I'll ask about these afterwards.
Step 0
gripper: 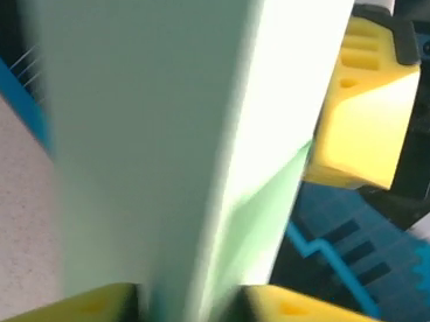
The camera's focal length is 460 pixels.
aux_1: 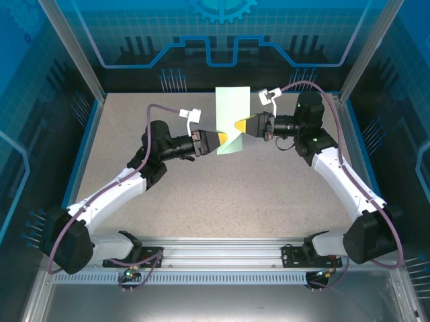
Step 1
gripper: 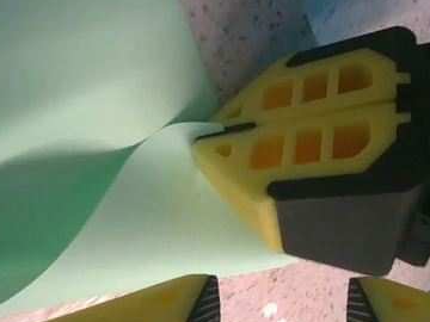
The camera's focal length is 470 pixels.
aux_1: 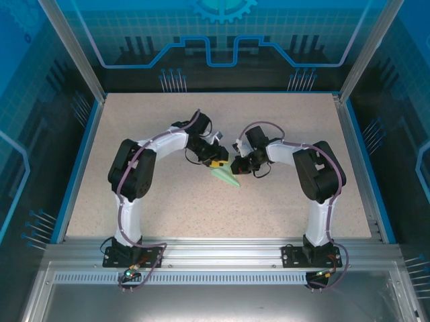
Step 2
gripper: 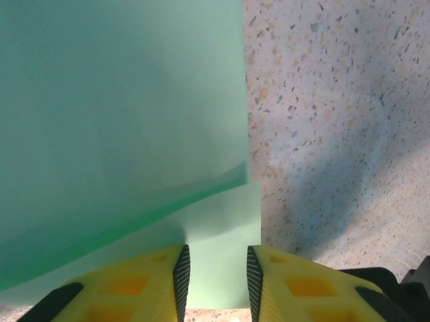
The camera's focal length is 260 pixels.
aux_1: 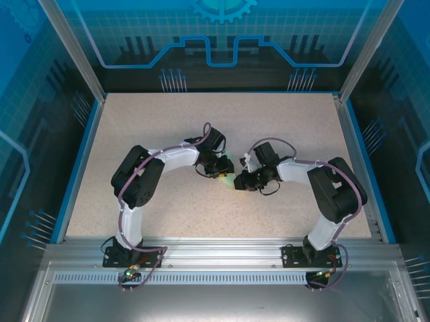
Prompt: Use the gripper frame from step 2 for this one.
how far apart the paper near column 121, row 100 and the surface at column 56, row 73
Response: Approximately 1.6 cm

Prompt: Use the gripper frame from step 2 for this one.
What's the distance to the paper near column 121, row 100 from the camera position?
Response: Approximately 7.2 cm

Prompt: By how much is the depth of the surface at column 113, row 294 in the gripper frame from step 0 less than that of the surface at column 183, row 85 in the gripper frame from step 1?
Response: 5.5 cm

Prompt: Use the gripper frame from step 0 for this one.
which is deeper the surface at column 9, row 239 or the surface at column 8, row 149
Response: The surface at column 8, row 149

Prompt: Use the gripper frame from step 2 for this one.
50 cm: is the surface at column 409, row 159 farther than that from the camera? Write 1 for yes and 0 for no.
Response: 0

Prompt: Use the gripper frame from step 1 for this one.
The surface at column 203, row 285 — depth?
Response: Approximately 8.5 cm

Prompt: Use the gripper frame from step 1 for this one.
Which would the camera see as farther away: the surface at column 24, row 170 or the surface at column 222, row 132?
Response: The surface at column 222, row 132

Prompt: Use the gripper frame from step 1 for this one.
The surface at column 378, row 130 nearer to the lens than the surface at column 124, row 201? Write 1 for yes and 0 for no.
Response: 1

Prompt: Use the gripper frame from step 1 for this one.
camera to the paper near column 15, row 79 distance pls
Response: Approximately 10.8 cm

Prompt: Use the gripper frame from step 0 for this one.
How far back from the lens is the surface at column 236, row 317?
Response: Approximately 9.1 cm

